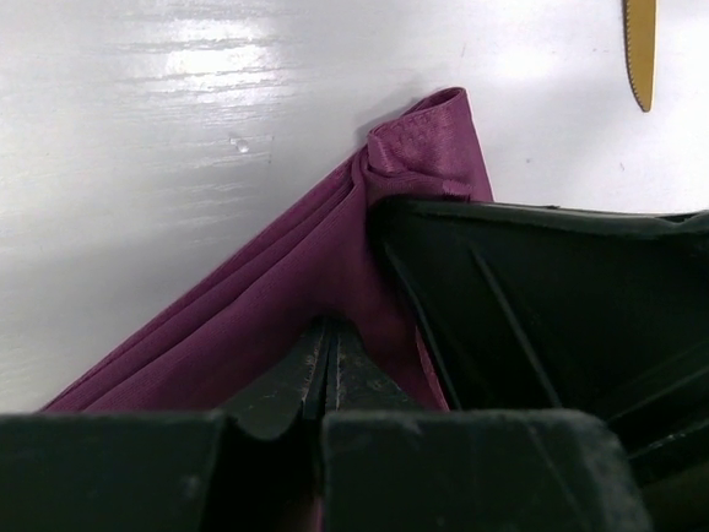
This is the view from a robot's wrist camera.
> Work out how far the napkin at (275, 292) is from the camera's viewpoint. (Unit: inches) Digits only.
5.1
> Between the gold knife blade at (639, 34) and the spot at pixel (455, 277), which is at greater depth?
gold knife blade at (639, 34)
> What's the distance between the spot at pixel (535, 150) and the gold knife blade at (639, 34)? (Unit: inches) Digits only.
2.5
